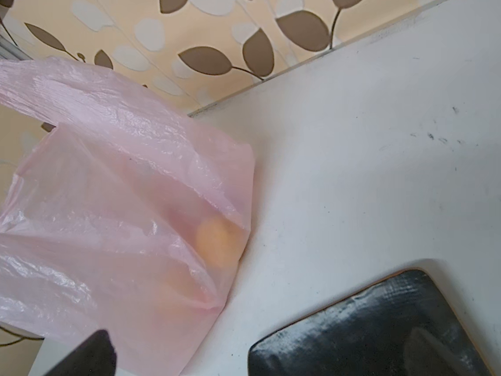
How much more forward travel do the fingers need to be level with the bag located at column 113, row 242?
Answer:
Roughly 20.0 cm
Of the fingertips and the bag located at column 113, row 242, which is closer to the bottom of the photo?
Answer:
The fingertips
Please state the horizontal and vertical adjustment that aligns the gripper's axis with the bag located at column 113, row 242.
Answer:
Left 15.7 cm, then down 11.8 cm
